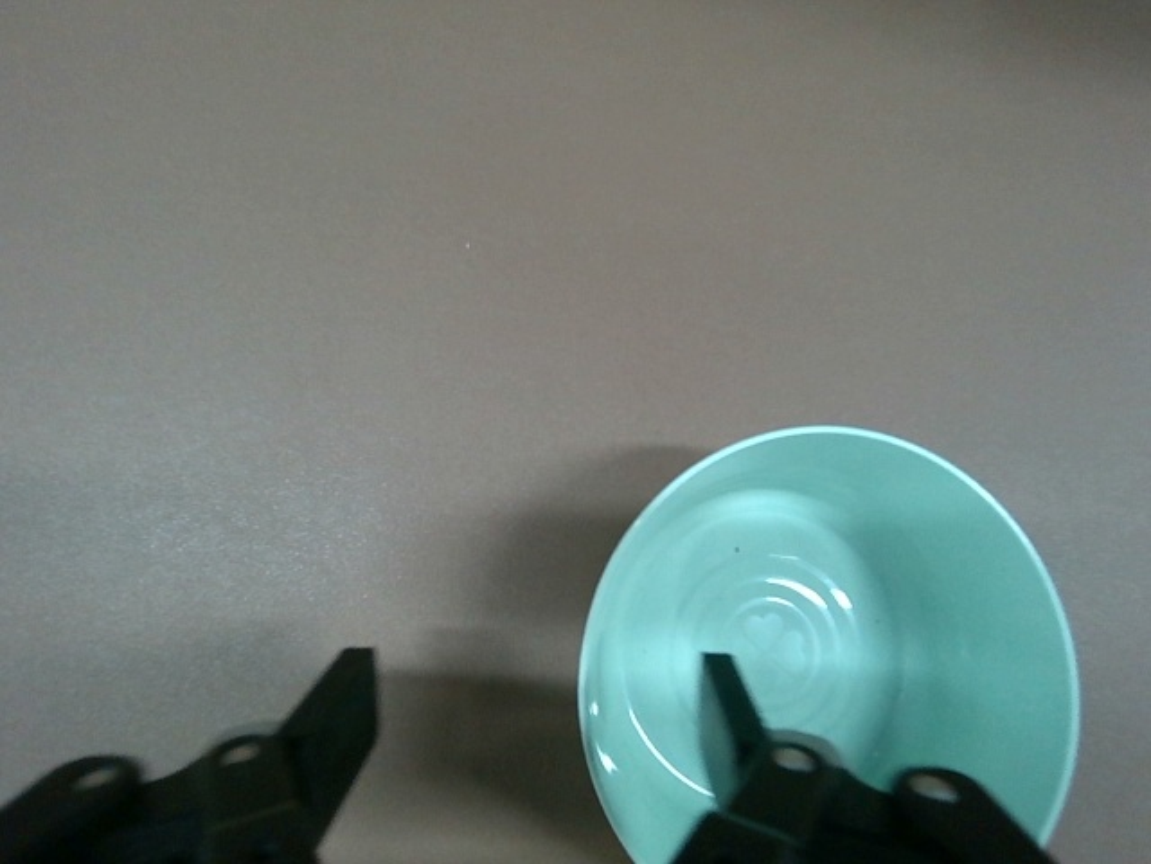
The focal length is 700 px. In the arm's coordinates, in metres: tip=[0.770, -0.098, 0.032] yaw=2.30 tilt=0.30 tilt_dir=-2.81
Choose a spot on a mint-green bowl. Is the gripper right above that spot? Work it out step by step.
Mint-green bowl: at (885, 611)
Spot straight below the gripper: (531, 682)
Error right in the picture ~ 0.106 m
Error up in the picture ~ 0.017 m
Picture right, in the arm's axes = (cos(yaw), sin(yaw)) = (cos(2.30), sin(2.30)) = (-0.666, 0.746)
Picture up, in the arm's axes = (-sin(yaw), cos(yaw)) = (-0.746, -0.666)
Move = error right * picture right + error up * picture up = 0.106 * (-0.666, 0.746) + 0.017 * (-0.746, -0.666) = (-0.083, 0.068) m
Goal = tip + move = (0.770, -0.098) + (-0.083, 0.068) = (0.687, -0.030) m
Distance to move = sqrt((-0.083)**2 + 0.068**2) = 0.107 m
Lined up (within 0.02 m)? 0.107 >= 0.02, so no
